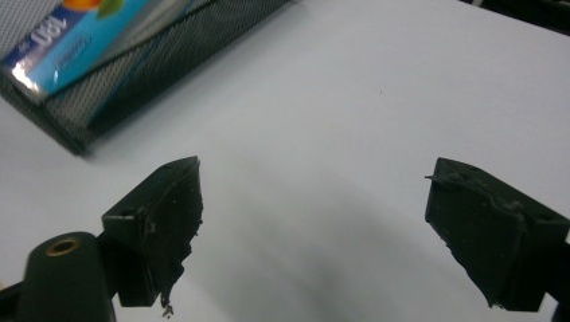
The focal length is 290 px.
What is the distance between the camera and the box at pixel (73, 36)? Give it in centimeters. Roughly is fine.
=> 19 centimeters
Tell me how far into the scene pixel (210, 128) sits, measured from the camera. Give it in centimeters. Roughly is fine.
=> 24 centimeters
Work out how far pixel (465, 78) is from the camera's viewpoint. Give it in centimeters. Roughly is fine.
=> 28 centimeters
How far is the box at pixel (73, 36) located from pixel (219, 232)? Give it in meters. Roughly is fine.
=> 0.16 meters
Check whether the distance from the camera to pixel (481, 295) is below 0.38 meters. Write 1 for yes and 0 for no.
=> 1
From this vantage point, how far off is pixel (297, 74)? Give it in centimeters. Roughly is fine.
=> 28 centimeters
